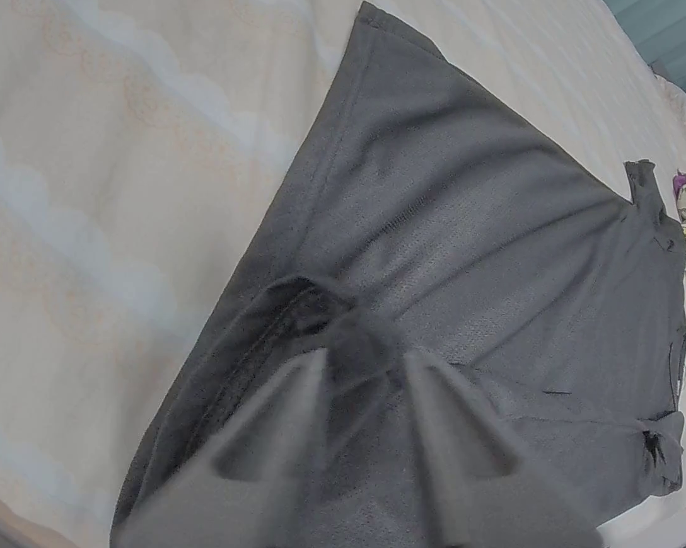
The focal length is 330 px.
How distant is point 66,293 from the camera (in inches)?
3.73

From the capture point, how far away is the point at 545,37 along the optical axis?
0.30 metres

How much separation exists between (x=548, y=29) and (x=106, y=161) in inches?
20.21

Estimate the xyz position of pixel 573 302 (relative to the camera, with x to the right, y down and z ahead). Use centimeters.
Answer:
(16.2, 2.8, 20.6)

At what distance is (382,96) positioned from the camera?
15.2 cm

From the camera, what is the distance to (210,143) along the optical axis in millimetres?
122

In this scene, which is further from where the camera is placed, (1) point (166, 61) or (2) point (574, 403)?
(2) point (574, 403)

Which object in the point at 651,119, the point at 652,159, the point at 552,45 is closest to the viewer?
the point at 552,45

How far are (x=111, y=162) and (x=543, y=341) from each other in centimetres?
24.0

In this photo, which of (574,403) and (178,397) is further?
(574,403)

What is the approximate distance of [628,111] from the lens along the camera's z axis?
42.7 centimetres

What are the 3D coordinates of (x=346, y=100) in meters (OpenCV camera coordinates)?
(0.001, -0.085, 0.147)

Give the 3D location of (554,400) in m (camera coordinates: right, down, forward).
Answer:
(0.121, 0.081, 0.172)

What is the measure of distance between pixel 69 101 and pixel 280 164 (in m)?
0.09

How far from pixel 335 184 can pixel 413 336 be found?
0.07m

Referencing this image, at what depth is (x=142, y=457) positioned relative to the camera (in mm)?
98

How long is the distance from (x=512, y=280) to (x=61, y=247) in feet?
0.69

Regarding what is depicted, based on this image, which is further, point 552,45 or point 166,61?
point 552,45

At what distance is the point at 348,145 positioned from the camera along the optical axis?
0.14m

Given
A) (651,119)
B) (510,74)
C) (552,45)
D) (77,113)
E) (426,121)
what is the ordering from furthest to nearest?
(651,119), (552,45), (510,74), (426,121), (77,113)

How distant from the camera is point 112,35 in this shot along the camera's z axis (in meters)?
0.10

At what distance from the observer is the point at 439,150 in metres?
0.16

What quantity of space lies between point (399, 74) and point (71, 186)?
0.17 m
